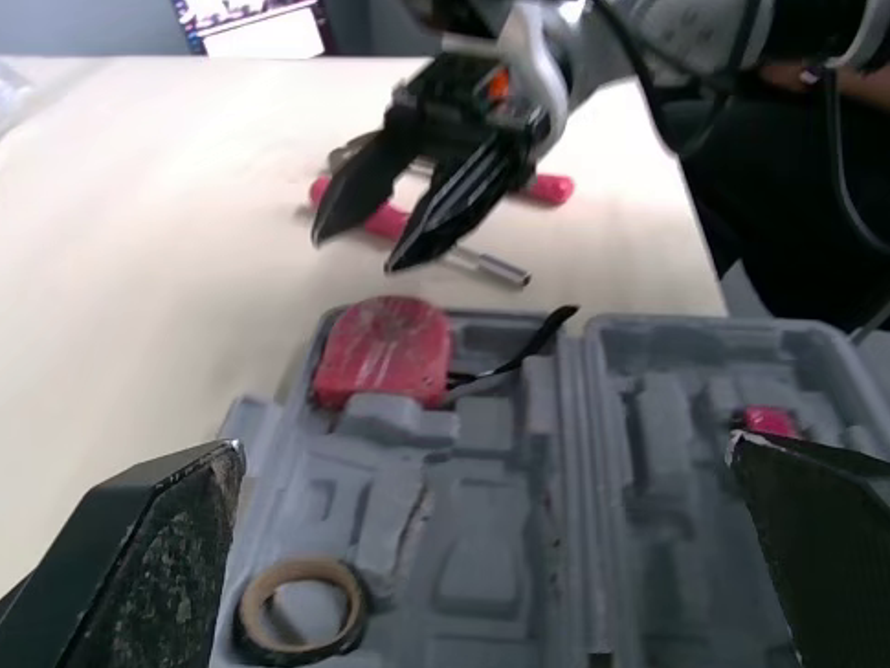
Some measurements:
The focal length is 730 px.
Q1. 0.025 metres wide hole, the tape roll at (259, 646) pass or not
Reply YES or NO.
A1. NO

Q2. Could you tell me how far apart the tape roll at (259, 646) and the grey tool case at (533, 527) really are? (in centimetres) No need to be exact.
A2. 10 centimetres

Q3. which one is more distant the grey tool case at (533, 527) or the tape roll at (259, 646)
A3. the grey tool case

